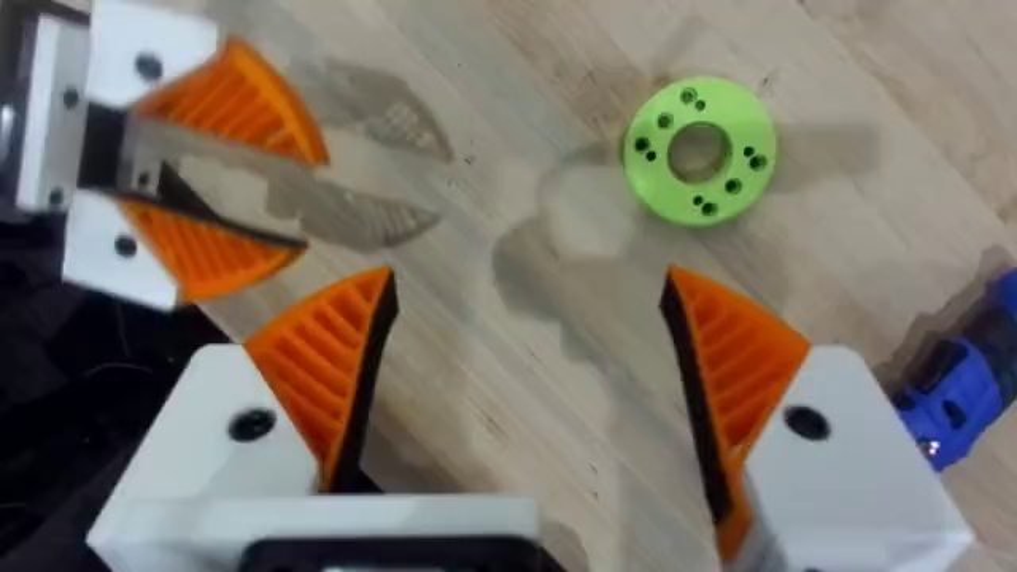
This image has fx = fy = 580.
Jaw opening for the lime-green disc near 698,151?
A. 0.056 meters
B. 0.089 meters
C. 0.143 meters
D. 0.229 meters

B.

